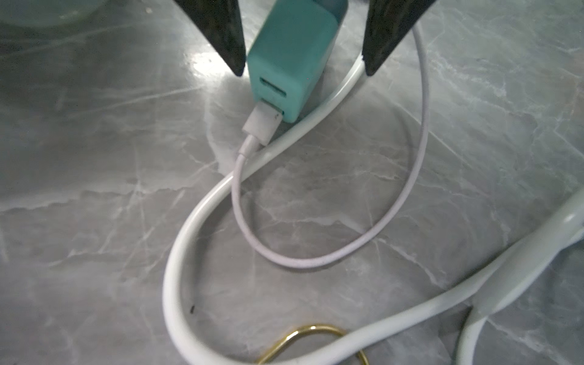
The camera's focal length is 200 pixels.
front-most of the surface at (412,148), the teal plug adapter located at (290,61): teal plug adapter located at (290,61)
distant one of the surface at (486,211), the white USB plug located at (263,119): surface at (486,211)
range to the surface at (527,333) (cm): 12.8
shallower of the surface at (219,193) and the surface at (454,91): surface at (219,193)
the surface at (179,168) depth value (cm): 10.3
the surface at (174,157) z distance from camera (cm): 10.3
